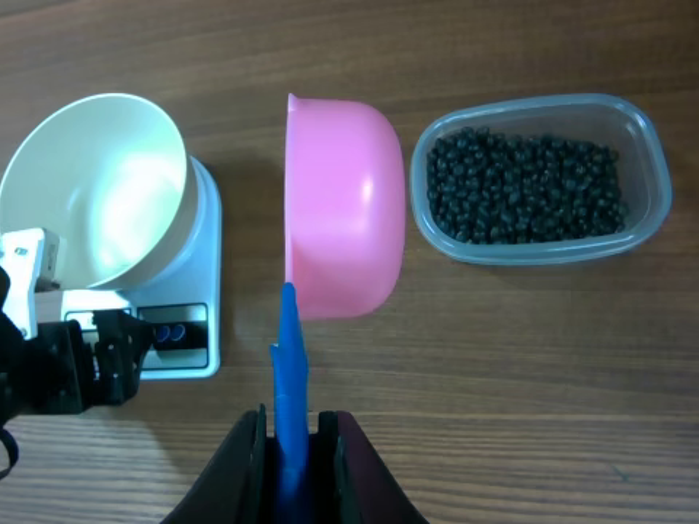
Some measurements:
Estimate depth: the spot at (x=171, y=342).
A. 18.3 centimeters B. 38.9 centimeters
B.
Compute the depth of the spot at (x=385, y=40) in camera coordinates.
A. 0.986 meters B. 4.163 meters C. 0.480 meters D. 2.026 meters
C.
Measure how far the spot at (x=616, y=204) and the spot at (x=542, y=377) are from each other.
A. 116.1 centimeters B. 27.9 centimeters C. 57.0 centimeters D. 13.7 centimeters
D.
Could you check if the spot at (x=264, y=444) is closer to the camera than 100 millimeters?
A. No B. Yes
B.
